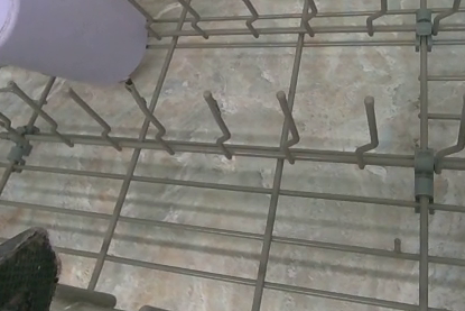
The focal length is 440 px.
- If the lavender plastic tumbler at (49, 23) were dragged vertically to the bottom of the photo, would the bottom-left quarter contain it?
- yes
- Which answer, left or right, is the mistaken side of the gripper where the lavender plastic tumbler at (49, 23) sits in the camera view?
- right
